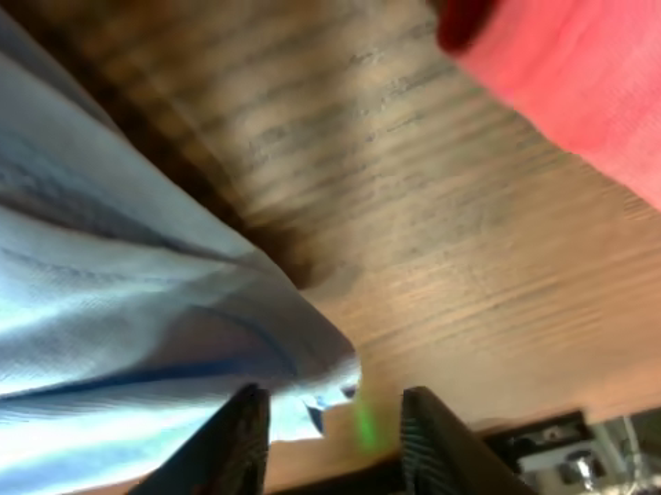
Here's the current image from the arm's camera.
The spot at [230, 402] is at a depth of 81 mm.
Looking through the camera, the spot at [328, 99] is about 78 mm away.
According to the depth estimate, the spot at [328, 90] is 76 mm from the camera.
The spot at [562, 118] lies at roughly 84 mm from the camera.
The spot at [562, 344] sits 191 mm from the camera.
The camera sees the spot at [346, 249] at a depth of 113 mm.
